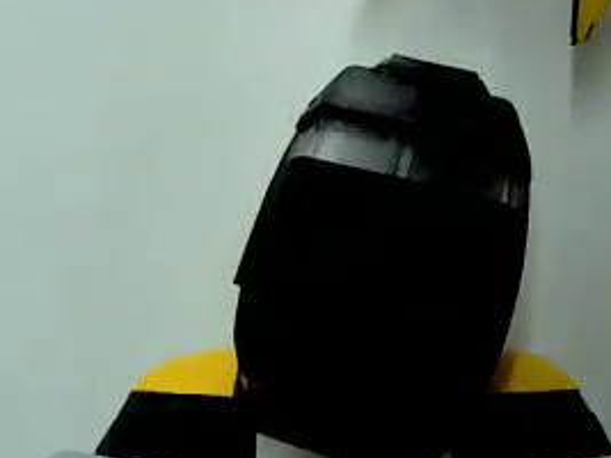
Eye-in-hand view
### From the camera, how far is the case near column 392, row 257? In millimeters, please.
Roughly 68 millimetres.

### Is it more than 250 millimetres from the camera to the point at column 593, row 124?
No

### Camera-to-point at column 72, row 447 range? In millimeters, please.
The camera is 150 millimetres from the point at column 72, row 447.

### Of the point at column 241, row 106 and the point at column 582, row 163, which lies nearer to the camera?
That would be the point at column 582, row 163.

